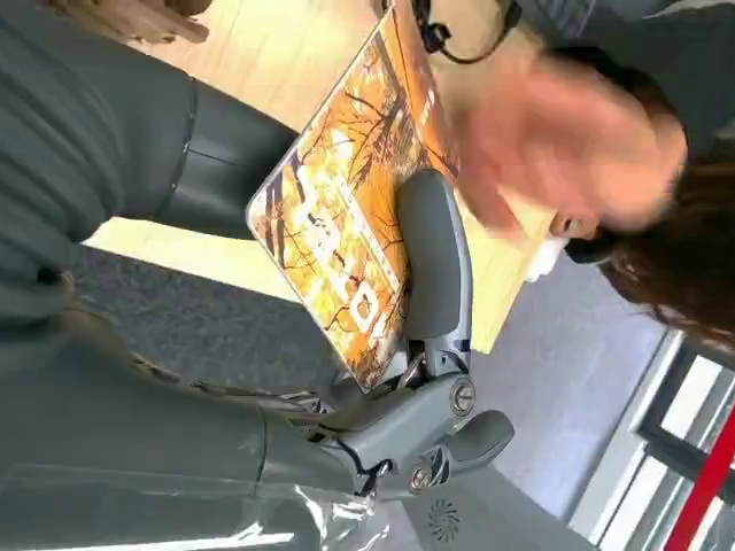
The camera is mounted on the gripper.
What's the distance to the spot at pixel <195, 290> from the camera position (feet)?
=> 4.3 ft.
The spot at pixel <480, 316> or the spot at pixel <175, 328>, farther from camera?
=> The spot at pixel <175, 328>.
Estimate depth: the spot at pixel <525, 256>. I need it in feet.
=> 1.8 ft.
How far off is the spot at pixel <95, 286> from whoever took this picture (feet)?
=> 3.8 ft.
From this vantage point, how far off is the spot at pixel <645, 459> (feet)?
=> 8.8 ft.
